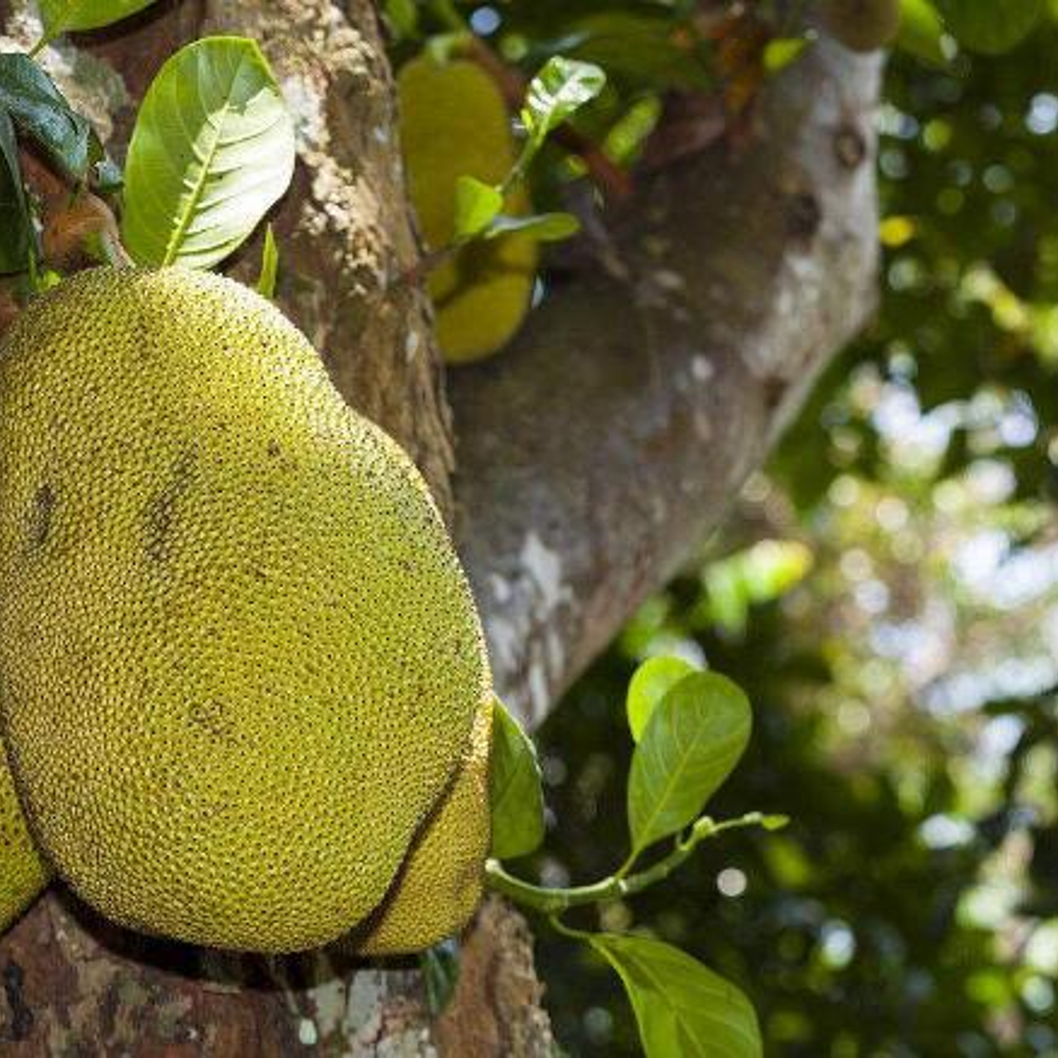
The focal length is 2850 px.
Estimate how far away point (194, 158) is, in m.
1.68
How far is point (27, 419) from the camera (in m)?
1.56
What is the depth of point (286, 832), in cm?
140.8
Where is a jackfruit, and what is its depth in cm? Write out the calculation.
Position in the image: (213, 617)
Endpoints: (117, 269), (305, 945)
Span in pixels = √((305 - 117)² + (945 - 269)²) = 702 px
True span ≈ 35.7 cm
Distance = focal length × true span / span in pixels = 2850 × 35.7 / 702 = 144.9 cm
